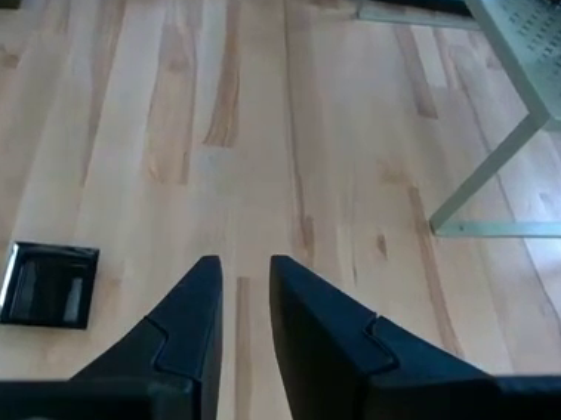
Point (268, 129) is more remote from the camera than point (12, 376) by 0.178 metres.
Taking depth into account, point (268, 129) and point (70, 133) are 0.187 metres apart.
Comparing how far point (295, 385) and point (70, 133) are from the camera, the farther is point (70, 133).
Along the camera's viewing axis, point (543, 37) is 0.387 metres out.
